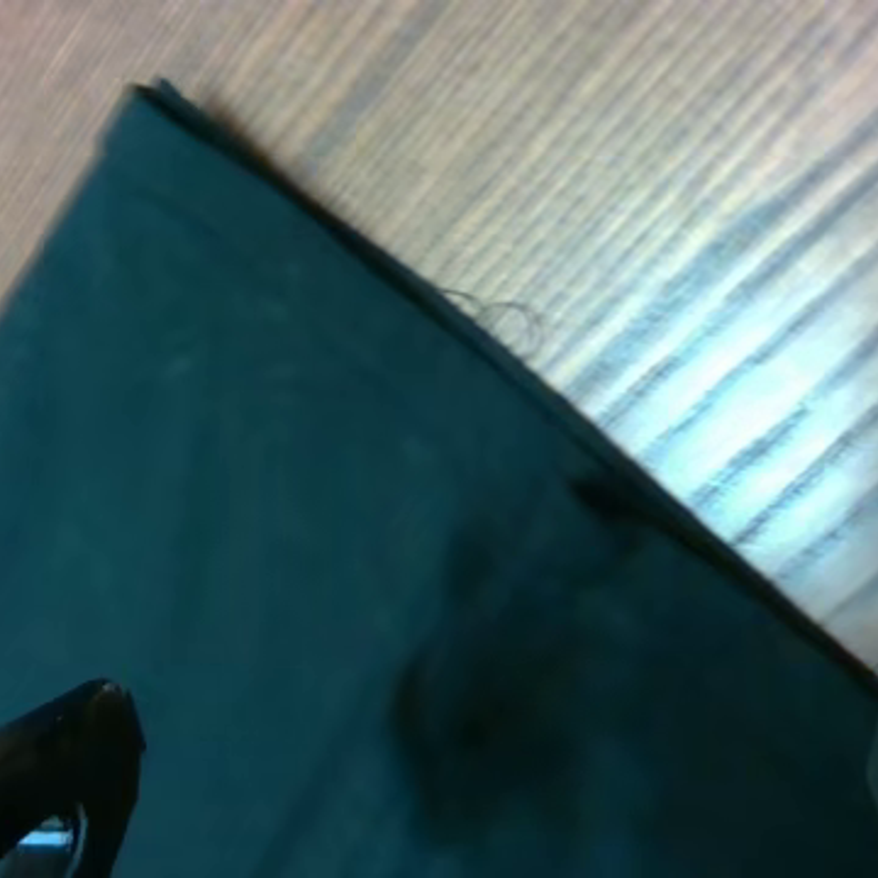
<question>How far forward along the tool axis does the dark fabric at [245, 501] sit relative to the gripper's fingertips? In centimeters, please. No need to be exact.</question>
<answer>9 centimeters more.</answer>
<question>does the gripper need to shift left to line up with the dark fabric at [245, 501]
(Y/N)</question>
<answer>Y</answer>
